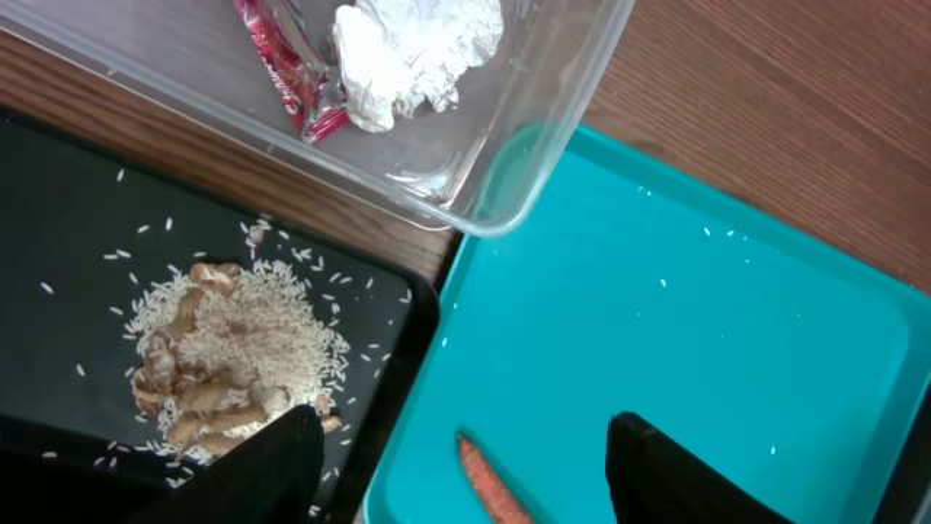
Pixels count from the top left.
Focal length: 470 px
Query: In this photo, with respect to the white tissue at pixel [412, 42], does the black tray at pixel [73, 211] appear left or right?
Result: left
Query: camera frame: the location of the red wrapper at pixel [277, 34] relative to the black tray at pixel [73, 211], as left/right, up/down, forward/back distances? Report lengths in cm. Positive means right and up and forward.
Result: +11.3, +8.5, -1.5
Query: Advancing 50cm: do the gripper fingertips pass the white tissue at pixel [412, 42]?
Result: yep
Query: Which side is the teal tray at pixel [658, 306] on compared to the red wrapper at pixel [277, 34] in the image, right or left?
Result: right
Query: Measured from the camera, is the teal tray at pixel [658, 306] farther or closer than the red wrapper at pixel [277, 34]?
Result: farther
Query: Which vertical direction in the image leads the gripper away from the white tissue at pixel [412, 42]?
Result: down
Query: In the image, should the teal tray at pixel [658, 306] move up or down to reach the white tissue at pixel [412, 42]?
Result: up
